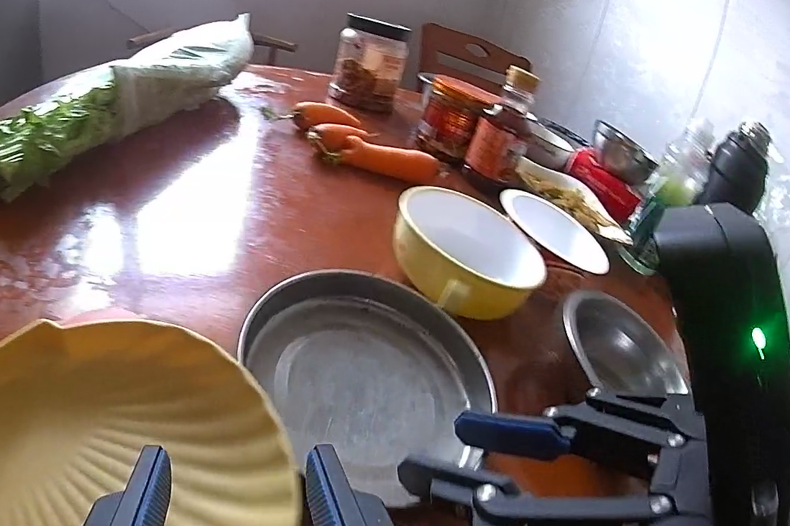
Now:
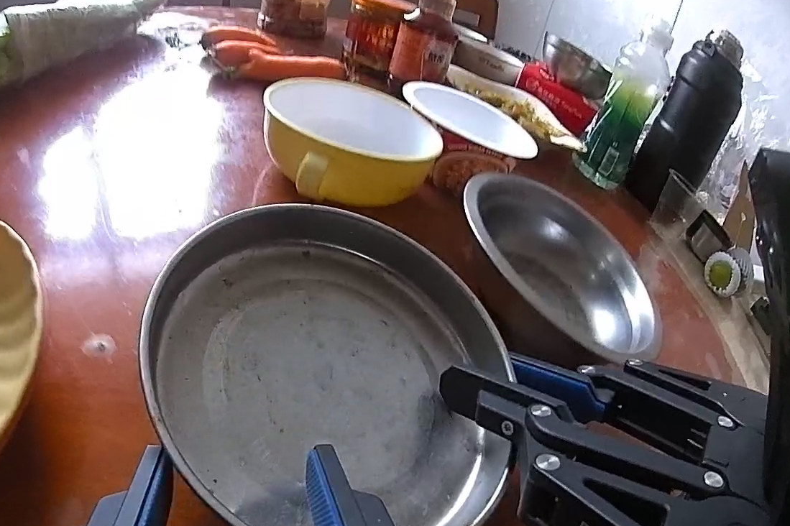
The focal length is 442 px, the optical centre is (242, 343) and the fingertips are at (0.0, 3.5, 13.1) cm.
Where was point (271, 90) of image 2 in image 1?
[406, 199]
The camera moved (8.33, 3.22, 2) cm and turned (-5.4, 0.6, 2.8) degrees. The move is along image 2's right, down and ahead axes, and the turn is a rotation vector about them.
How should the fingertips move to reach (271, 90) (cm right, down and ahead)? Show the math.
Match in image 1: (406, 199)
Lens distortion: too large to triangulate
Depth by eye ≈ 24.4 cm
Right of the camera ≈ 1.8 cm
Down from the camera ≈ -15.9 cm
Offset = (right, down, depth) − fingertips = (1.8, -15.9, 24.4) − (0.0, 3.5, 13.1) = (1.8, -19.4, 11.3) cm
Between the fingers? no
